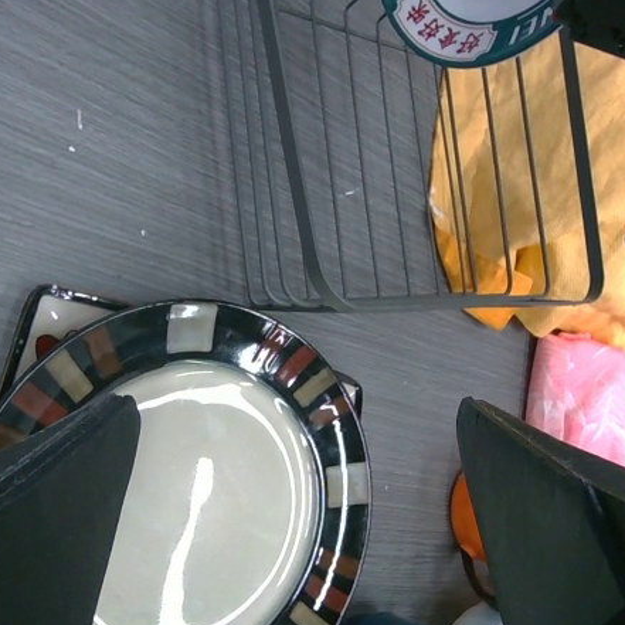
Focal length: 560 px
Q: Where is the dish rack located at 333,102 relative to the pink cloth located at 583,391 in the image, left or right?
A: left
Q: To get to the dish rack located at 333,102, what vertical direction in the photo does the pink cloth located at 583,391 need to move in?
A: up
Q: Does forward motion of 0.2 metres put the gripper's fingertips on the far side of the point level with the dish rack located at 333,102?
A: no
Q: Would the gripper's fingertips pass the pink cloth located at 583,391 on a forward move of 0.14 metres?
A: no
